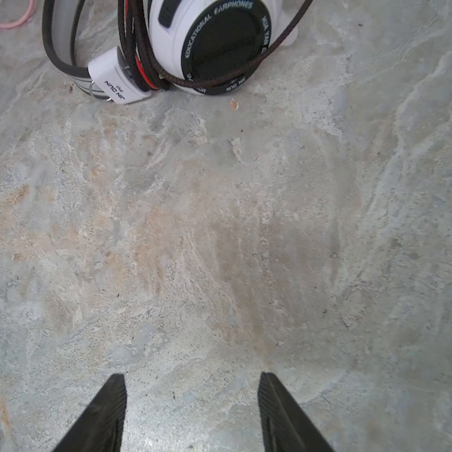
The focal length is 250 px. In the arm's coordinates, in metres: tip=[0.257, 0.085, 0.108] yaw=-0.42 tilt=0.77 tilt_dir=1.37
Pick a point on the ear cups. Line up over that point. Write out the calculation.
Ear cups: pixel (214, 42)
Going straight down, the gripper lands at: (215, 355)
Gap right in the picture ≈ 0.012 m
Gap up in the picture ≈ 0.191 m
Picture right, in the arm's axes = (cos(yaw), sin(yaw)) = (cos(-0.42), sin(-0.42)) = (0.913, -0.408)
Picture up, in the arm's axes = (-sin(yaw), cos(yaw)) = (0.408, 0.913)
Move = gap right * picture right + gap up * picture up = 0.012 * (0.913, -0.408) + 0.191 * (0.408, 0.913) = (0.089, 0.169) m
New position = tip + move = (0.257, 0.085) + (0.089, 0.169) = (0.346, 0.254) m
Distance to move = sqrt(0.089^2 + 0.169^2) = 0.191 m
Already lined up (within 0.02 m)? 0.191 >= 0.02, so no
